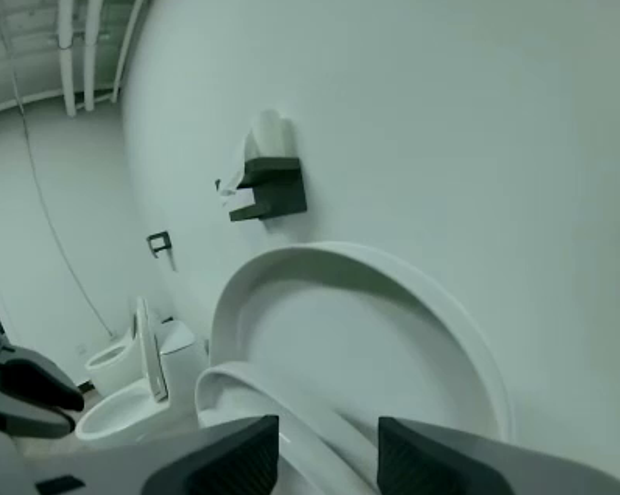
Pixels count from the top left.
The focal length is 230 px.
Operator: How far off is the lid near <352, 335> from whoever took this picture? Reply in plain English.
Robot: It's 7.0in away.
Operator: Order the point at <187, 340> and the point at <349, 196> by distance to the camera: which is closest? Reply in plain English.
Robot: The point at <349, 196> is nearer the lens.
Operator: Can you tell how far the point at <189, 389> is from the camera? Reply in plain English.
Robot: Its depth is about 34.1in.
